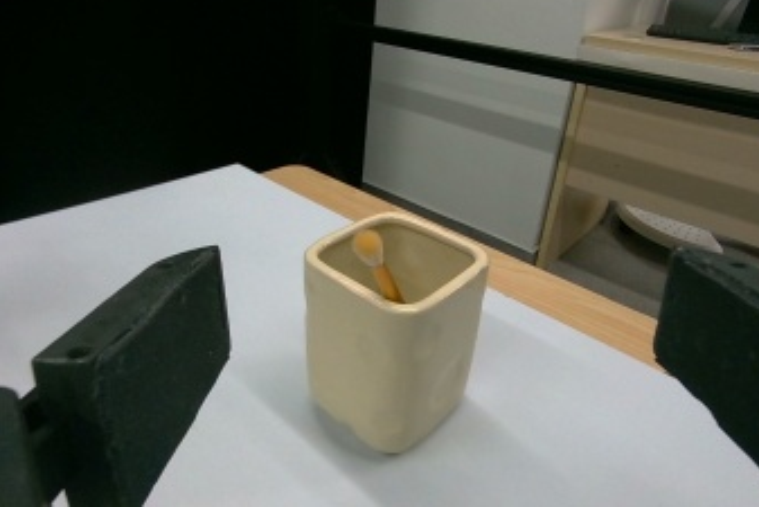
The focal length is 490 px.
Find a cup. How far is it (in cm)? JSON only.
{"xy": [388, 348], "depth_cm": 22.8}
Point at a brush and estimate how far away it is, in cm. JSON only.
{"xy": [365, 244], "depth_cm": 19.7}
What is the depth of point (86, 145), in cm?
102.8
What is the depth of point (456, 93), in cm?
157.7
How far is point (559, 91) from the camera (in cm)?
136.0
